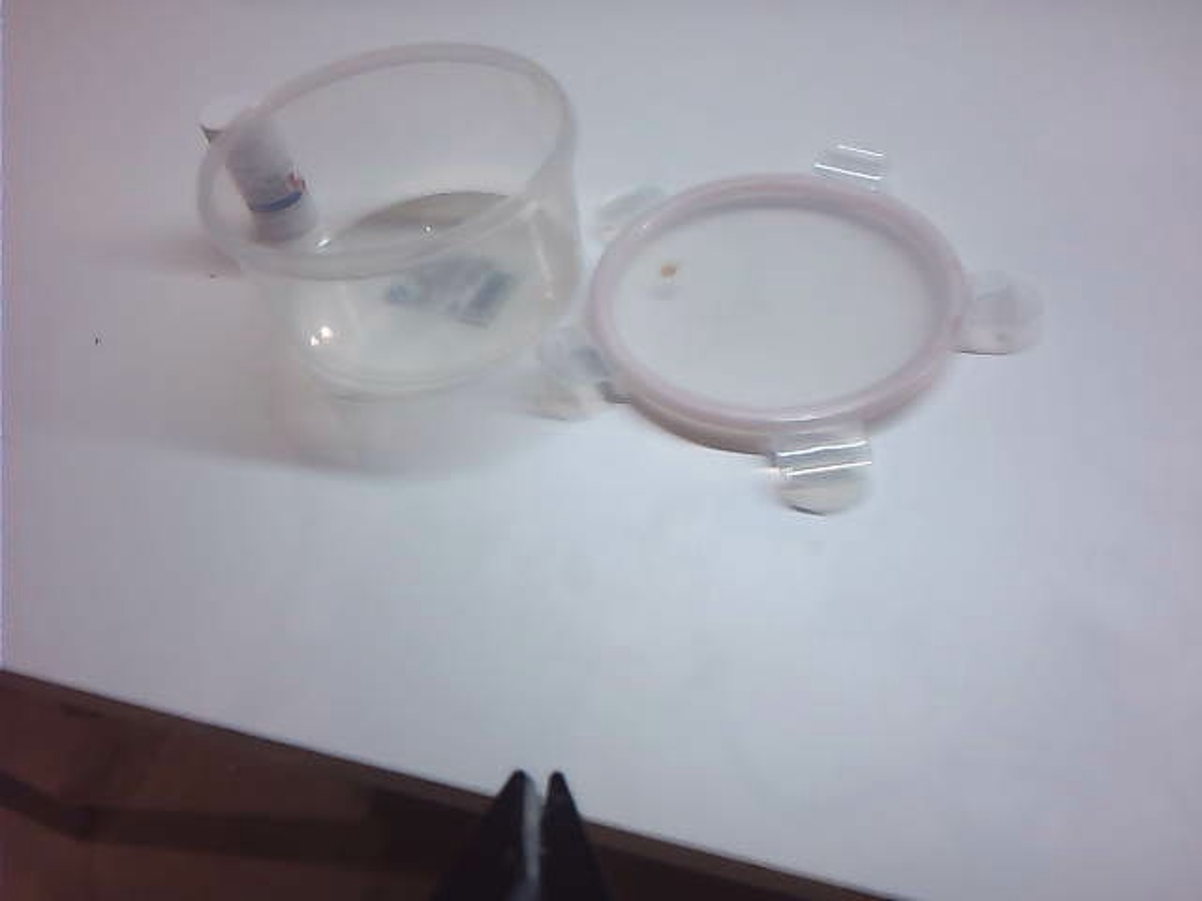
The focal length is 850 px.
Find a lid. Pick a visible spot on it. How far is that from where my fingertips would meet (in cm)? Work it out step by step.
Where the fingertips would meet: pixel (532, 780), depth: about 9.6 cm
Lid: pixel (765, 308), depth: about 36.7 cm
Forward = object depth - fingertip depth = 36.7 - 9.6 = 27.1 cm
Right of the fingertips: about 7.5 cm
Down from the fingertips: about -9.7 cm
Straight-line distance = sqrt(forward^2 + right^2 + down^2) = sqrt(27.1^2 + 7.5^2 + (-9.7)^2) = 29.7 cm
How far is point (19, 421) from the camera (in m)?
0.382
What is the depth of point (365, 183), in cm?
43.8
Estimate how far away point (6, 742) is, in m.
0.996
